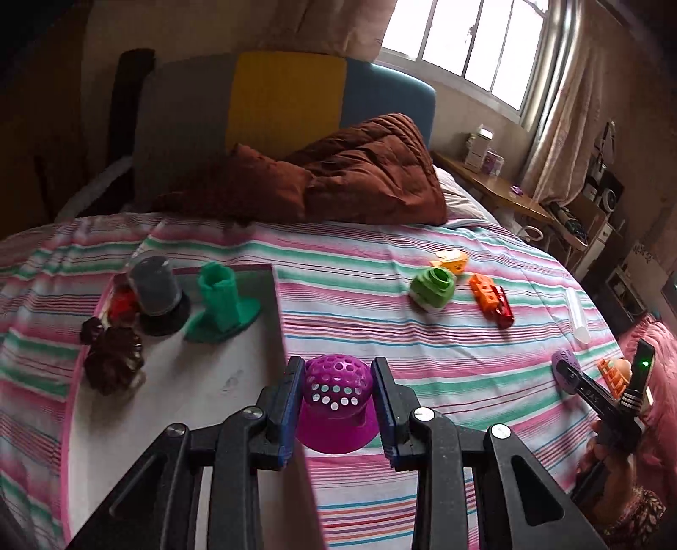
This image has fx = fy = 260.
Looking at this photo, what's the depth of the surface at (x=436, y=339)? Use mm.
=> 279
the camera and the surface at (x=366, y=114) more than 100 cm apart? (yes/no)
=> no
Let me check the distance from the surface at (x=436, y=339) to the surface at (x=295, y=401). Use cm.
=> 23.2
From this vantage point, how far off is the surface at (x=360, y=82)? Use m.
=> 0.681
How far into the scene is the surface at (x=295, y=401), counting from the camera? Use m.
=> 0.086
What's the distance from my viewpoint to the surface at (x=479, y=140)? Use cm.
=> 87.6
